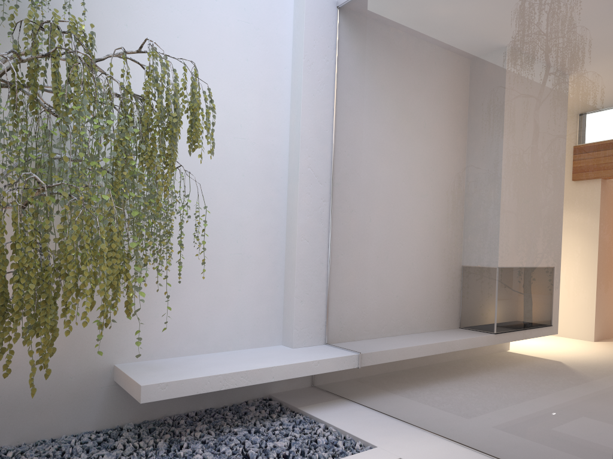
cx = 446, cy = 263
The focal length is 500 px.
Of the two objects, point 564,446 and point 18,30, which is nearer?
point 564,446

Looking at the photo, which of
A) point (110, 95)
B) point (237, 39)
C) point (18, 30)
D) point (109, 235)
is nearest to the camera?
point (109, 235)

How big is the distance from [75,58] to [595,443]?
9.57ft

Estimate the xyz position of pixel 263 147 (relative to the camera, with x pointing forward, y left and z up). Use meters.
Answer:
(3.94, 1.47, 0.91)

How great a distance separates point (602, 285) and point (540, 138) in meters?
0.85

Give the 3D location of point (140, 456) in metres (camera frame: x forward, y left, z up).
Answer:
(2.84, 1.72, -1.09)

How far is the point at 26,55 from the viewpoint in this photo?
2038mm

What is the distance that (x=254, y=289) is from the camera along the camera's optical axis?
12.9 feet

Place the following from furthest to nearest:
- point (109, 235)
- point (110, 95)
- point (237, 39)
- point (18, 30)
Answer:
1. point (237, 39)
2. point (18, 30)
3. point (110, 95)
4. point (109, 235)

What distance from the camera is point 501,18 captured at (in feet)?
9.42

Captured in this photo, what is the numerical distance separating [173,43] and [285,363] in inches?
92.6

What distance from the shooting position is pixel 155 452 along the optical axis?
2.92 metres

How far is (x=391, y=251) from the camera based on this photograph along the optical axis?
3.56 m

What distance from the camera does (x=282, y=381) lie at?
13.5 feet

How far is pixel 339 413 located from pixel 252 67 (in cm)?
271

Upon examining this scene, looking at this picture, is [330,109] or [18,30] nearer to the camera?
[18,30]

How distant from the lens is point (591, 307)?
243cm

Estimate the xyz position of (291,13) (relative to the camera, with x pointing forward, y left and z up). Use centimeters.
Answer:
(406, 130, 202)

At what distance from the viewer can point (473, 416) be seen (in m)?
2.97

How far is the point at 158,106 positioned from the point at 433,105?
157 cm

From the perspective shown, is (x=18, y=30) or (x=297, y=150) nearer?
(x=18, y=30)

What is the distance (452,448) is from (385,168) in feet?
6.45

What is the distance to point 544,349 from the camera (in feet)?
8.60
